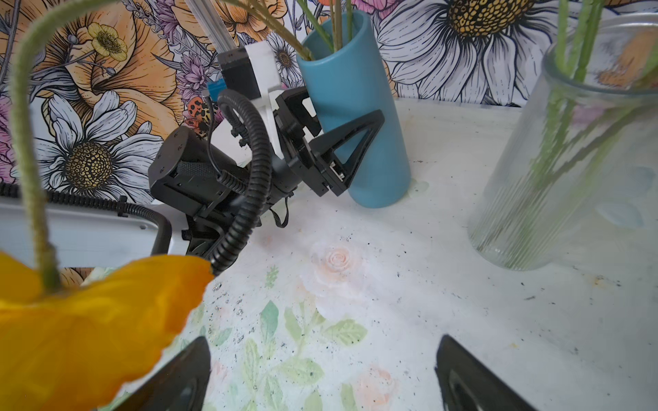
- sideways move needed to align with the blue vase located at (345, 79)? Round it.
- right: 1 inch
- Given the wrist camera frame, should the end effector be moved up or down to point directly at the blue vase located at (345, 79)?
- up
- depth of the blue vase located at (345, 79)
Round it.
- ~8 inches
